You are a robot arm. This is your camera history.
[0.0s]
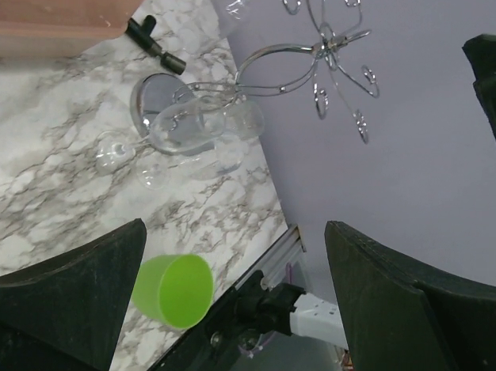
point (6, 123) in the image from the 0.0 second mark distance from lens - 38.0 cm
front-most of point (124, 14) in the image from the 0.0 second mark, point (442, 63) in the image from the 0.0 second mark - Point (124, 14) in the image from the 0.0 second mark
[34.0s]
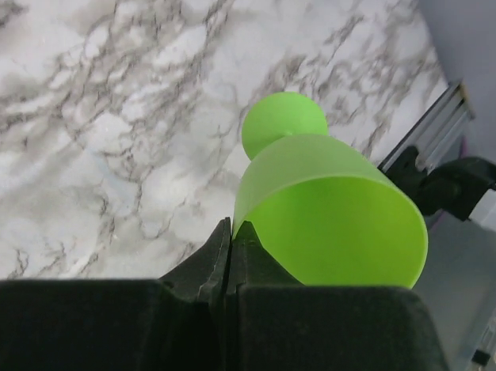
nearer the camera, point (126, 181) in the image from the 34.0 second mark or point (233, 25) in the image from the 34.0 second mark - Point (126, 181) in the image from the 34.0 second mark
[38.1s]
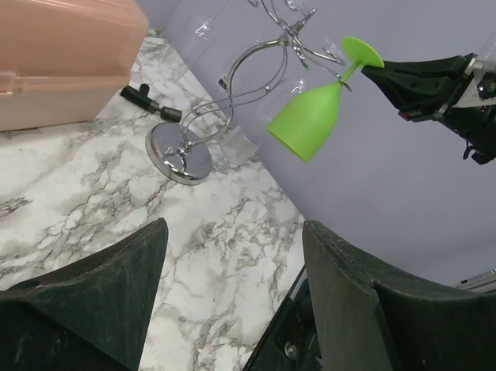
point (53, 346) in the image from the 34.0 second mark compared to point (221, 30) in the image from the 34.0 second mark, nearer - Point (53, 346) in the image from the 34.0 second mark
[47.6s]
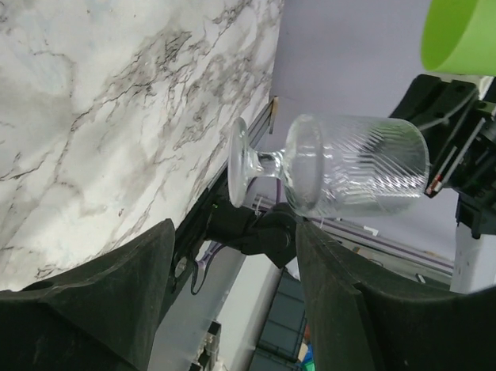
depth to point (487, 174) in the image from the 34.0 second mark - 38.0 cm
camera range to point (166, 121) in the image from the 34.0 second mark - 32.6 cm
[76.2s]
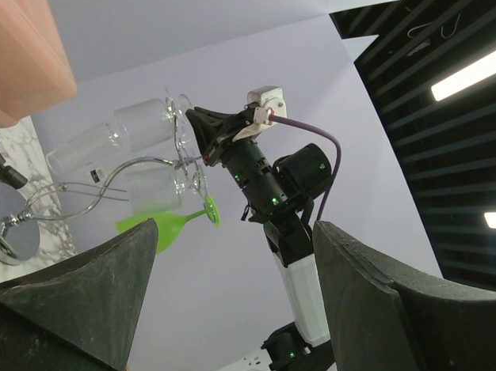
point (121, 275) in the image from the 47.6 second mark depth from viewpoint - 8.6 cm
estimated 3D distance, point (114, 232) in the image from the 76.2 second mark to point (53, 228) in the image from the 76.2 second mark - 15.6 cm
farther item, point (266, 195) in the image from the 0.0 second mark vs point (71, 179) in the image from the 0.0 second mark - Point (266, 195) in the image from the 0.0 second mark
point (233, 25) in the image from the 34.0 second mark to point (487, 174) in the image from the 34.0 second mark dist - 36.0 cm
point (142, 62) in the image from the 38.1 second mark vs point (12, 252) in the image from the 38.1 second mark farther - Point (142, 62) in the image from the 38.1 second mark
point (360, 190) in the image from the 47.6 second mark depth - 18.8 cm
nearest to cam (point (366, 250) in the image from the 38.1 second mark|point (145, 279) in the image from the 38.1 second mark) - Point (145, 279) in the image from the 38.1 second mark
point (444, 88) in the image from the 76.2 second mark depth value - 187.9 cm
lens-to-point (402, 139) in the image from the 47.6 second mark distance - 18.6 cm
